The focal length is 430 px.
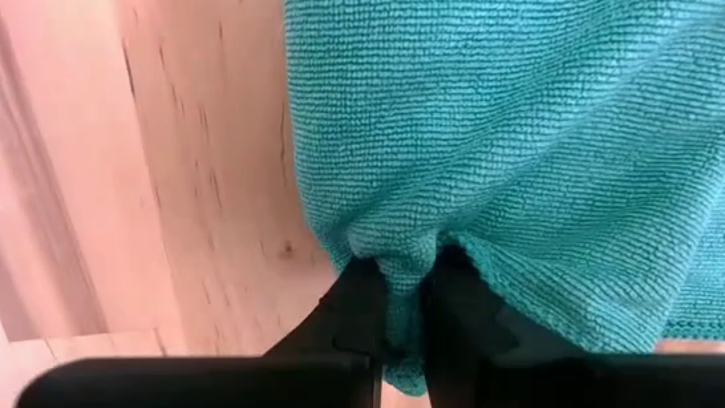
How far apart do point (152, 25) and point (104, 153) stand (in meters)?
0.030

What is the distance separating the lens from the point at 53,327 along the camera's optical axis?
10.7cm

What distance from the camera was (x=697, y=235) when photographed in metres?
0.099

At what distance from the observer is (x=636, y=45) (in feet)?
0.285

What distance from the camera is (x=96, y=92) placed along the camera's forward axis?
0.090m

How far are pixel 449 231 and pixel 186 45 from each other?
0.227ft

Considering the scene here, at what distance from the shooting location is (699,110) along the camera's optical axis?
0.093m

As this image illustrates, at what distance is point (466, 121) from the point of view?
91 millimetres

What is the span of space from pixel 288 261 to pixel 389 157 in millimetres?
38

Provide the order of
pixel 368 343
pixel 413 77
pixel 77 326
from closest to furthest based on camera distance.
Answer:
pixel 368 343, pixel 413 77, pixel 77 326

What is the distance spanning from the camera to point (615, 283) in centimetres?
9.7

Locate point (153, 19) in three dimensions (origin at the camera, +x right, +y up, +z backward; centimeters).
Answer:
(-4.3, 3.8, -8.7)

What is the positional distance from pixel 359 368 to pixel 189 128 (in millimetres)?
76

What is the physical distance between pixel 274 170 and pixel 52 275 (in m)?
0.060

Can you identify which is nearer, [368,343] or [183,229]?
[368,343]

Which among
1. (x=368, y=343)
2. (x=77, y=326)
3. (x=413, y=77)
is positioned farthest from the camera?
(x=77, y=326)

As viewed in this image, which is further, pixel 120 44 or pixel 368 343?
pixel 120 44

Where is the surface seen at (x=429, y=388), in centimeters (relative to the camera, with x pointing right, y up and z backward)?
(1.3, -3.7, -8.7)

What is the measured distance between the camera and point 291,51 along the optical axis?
8.4 cm

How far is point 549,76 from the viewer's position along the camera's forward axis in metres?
0.090

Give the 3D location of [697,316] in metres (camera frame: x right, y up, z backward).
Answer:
(0.091, -0.031, -0.117)

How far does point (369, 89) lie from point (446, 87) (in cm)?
1.6
